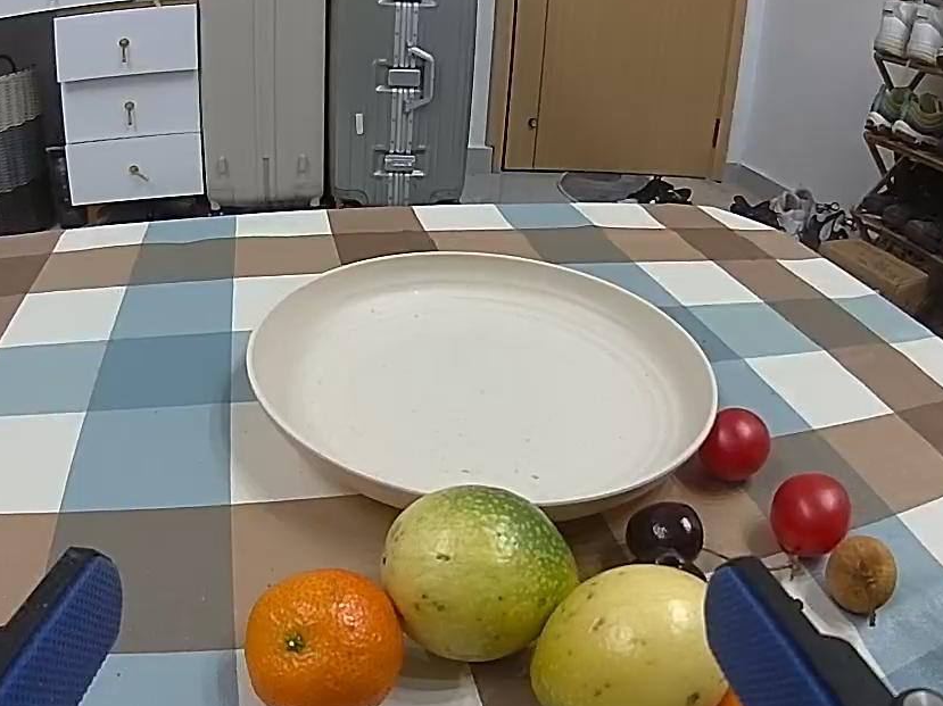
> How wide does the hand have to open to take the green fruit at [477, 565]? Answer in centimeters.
Approximately 5.2 centimeters
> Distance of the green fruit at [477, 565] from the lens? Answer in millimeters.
Approximately 187 millimeters
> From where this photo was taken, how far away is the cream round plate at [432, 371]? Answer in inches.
Approximately 14.0 inches
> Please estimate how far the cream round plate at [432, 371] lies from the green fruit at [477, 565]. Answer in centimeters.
Approximately 17.7 centimeters
